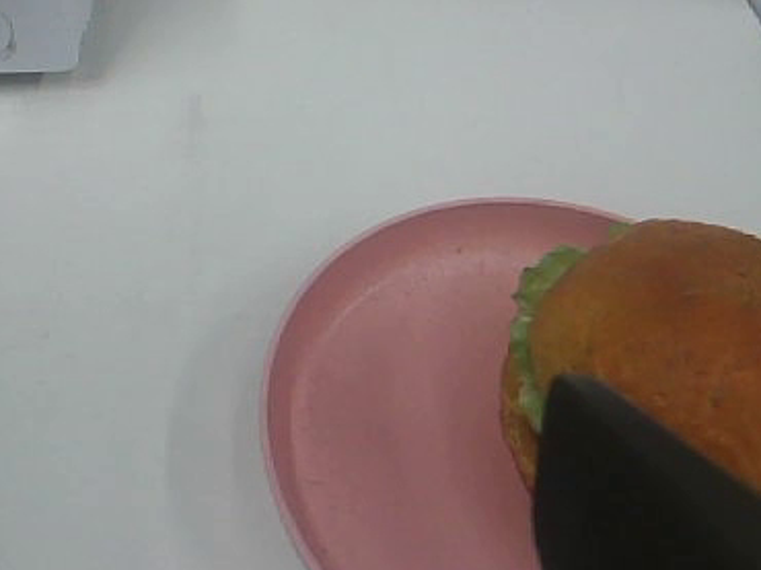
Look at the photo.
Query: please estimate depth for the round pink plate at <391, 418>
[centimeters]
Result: 39.4 centimetres
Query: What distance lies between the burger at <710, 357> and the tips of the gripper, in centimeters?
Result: 22.4 centimetres
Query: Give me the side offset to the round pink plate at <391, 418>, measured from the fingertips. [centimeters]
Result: right by 6.0 centimetres
